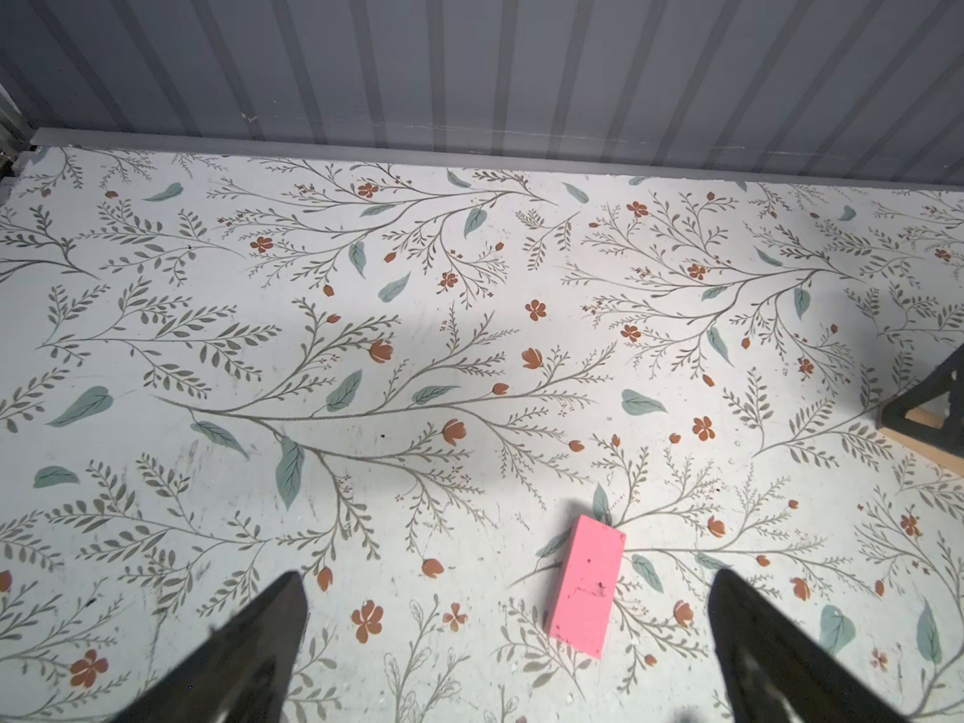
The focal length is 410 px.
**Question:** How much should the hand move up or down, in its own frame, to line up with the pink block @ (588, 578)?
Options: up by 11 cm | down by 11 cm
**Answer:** down by 11 cm

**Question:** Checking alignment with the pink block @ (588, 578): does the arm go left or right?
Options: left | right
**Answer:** right

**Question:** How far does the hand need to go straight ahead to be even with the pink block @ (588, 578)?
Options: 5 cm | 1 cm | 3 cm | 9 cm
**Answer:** 9 cm

